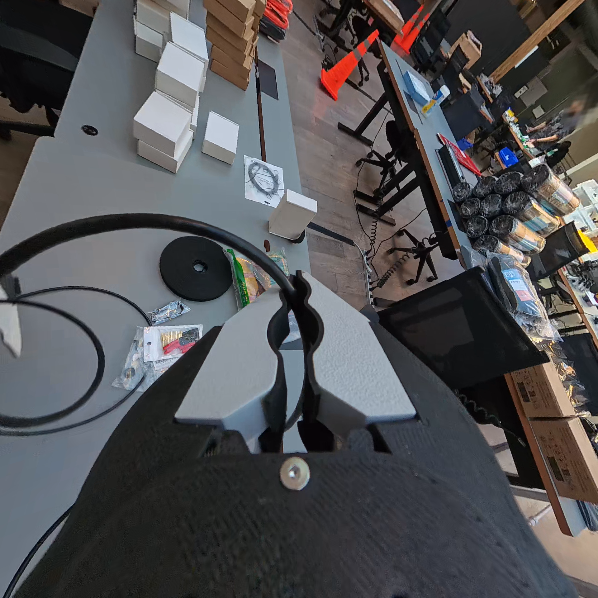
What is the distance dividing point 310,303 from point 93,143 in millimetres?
904

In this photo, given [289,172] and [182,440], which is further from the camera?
[289,172]

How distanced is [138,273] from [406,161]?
2780 mm

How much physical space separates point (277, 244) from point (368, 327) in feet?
2.660

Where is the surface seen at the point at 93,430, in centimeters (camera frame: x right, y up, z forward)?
(-38.4, -24.7, 46.9)

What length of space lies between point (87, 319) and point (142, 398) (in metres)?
0.606

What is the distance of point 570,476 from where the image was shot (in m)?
1.001

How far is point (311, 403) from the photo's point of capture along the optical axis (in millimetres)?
73

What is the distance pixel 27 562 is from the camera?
38.0 centimetres

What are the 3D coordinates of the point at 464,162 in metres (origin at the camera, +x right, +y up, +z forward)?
(1.399, 1.154, 2.125)

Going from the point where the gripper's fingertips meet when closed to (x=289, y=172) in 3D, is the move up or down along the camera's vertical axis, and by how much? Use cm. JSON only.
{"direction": "up", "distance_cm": 52.4}

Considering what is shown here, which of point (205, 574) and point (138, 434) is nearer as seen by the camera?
point (205, 574)

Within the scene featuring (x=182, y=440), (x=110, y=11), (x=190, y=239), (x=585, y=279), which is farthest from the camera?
(x=585, y=279)

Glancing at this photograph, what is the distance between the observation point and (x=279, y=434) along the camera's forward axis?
1.741ft

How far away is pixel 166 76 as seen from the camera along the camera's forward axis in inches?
27.33

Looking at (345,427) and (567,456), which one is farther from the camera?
(567,456)

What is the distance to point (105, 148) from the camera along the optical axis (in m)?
0.692

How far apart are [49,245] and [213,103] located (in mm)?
1187

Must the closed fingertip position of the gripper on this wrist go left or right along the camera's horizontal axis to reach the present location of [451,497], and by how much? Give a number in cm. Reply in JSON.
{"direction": "right", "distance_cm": 3.0}

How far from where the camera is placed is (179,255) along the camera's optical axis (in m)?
0.657

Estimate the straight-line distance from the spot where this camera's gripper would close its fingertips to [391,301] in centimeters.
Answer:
229.7

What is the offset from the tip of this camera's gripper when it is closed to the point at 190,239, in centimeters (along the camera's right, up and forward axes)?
(-29.6, 15.0, 53.5)

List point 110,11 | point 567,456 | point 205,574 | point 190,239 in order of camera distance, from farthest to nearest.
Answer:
point 567,456, point 110,11, point 190,239, point 205,574

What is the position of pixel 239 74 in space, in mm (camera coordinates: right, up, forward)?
(-250, 946, 1058)

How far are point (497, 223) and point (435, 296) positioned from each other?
88.4 centimetres

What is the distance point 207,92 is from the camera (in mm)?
991

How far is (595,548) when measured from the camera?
249.0cm
